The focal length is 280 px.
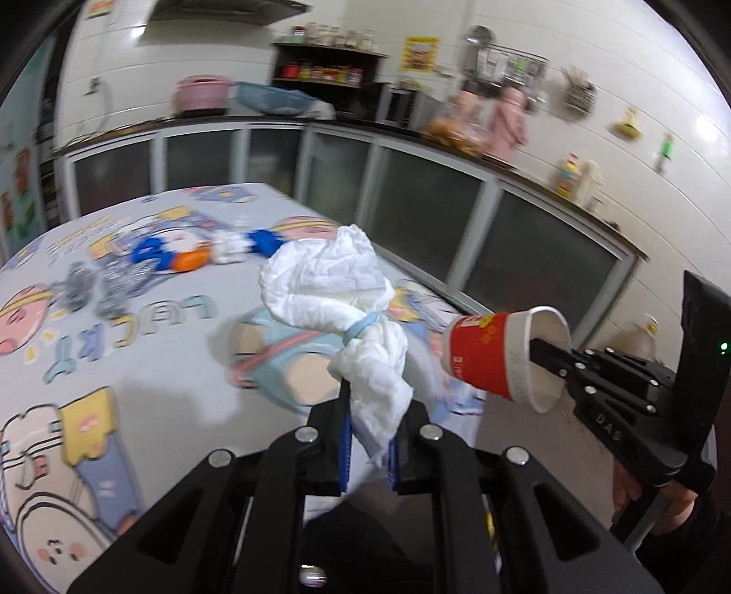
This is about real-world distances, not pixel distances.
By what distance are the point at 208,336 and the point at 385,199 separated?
1178mm

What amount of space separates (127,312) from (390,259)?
120.1cm

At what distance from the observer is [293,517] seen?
46 millimetres

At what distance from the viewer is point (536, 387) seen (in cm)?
17.2

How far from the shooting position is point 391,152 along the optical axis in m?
1.134

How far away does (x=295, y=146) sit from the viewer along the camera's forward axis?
1.458 m

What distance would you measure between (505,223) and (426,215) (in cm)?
35.1

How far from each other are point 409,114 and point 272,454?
5.213 ft

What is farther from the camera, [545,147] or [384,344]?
[545,147]

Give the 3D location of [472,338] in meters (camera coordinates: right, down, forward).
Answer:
(0.071, 0.019, 0.178)

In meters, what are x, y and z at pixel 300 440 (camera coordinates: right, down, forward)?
(-0.018, 0.037, 0.072)

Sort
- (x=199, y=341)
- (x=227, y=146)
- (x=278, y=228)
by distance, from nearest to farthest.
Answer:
(x=199, y=341) < (x=278, y=228) < (x=227, y=146)

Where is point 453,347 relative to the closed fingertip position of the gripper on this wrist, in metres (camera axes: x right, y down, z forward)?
(0.064, -0.008, 0.064)

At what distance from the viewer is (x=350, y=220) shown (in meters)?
1.464

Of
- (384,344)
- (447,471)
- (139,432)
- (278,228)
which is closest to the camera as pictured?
(447,471)

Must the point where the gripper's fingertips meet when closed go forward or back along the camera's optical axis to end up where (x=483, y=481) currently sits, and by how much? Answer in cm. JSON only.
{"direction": "back", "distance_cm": 6.8}

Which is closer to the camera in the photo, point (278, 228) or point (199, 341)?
point (199, 341)

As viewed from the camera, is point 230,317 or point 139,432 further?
point 230,317

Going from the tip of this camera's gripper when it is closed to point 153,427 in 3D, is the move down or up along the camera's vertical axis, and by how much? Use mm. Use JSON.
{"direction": "down", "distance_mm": 59}

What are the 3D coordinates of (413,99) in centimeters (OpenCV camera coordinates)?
(25.3, -110.5, 115.2)

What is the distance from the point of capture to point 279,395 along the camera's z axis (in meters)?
0.224

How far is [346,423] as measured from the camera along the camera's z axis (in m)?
0.086

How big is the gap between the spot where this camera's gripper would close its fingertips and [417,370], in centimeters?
17.4

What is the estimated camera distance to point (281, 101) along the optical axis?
1.163m

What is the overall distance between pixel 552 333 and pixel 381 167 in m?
1.246

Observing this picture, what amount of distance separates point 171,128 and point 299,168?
0.842 meters

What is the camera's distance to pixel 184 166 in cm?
102.5
